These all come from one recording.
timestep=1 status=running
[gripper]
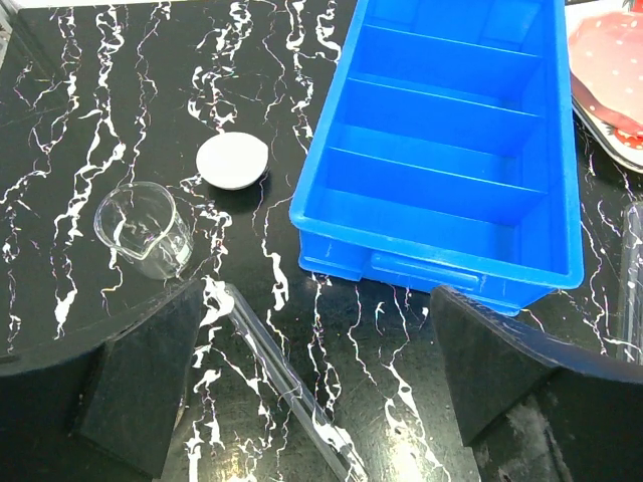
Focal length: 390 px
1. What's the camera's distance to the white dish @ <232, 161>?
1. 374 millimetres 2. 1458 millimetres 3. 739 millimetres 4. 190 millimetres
1
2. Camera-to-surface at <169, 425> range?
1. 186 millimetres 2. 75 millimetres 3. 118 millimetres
3
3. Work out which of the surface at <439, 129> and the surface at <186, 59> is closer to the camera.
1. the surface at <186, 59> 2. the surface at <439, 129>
2
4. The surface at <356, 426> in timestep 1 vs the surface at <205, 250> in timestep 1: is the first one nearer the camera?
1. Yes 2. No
1
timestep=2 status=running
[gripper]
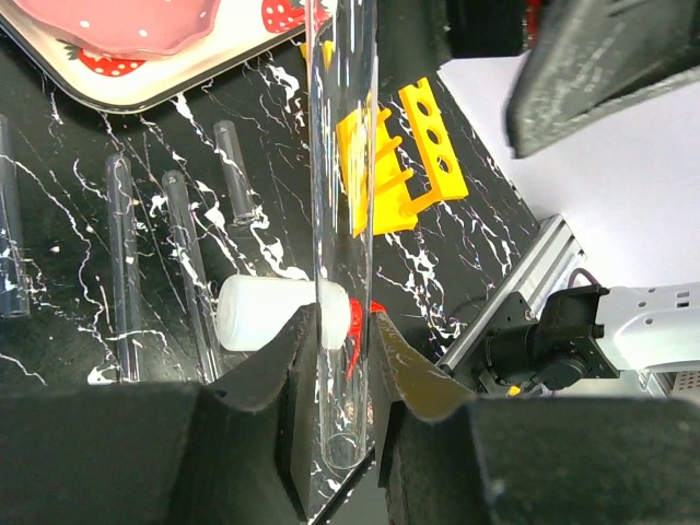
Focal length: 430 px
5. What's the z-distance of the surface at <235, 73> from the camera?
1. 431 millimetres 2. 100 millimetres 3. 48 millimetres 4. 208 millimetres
1
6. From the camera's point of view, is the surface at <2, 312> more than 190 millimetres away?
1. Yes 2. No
1
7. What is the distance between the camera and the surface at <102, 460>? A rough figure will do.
31 millimetres
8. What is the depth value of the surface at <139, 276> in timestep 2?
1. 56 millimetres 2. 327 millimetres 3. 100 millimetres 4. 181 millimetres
2
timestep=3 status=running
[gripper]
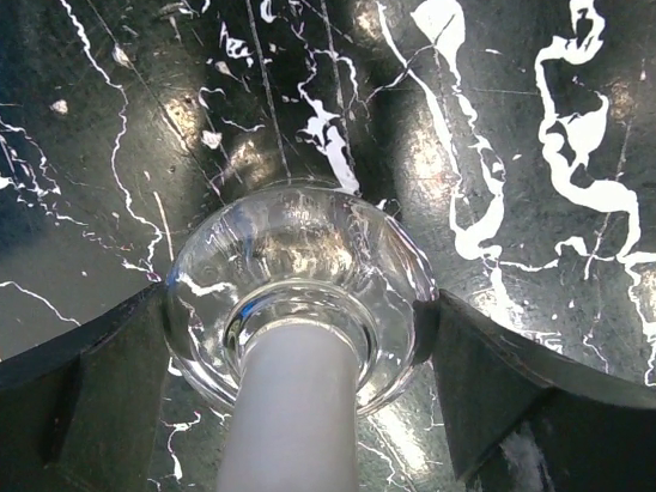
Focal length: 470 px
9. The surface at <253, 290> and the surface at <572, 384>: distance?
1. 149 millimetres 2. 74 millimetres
2
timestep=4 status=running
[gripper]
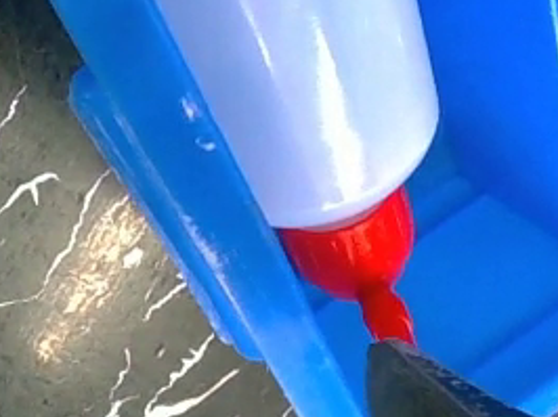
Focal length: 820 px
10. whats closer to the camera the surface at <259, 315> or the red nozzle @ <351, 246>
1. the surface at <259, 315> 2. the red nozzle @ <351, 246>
1
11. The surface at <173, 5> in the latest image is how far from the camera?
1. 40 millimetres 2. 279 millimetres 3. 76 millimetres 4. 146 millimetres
4
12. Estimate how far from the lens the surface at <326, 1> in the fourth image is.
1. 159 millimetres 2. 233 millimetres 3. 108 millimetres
1
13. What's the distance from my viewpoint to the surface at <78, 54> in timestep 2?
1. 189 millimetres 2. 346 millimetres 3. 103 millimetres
2
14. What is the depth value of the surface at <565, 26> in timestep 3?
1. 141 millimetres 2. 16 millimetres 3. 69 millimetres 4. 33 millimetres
1
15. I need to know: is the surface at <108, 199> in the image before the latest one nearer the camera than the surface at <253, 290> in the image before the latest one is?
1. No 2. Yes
1
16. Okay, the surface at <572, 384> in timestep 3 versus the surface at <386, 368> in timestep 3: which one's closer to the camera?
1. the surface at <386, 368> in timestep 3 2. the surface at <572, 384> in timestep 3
2
